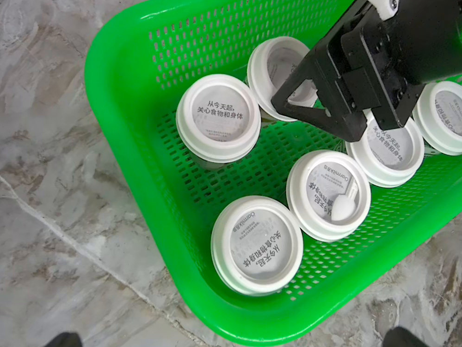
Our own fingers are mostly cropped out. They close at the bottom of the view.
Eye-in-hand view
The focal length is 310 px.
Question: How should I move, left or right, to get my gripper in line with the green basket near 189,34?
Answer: left

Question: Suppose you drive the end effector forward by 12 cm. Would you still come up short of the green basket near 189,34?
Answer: yes

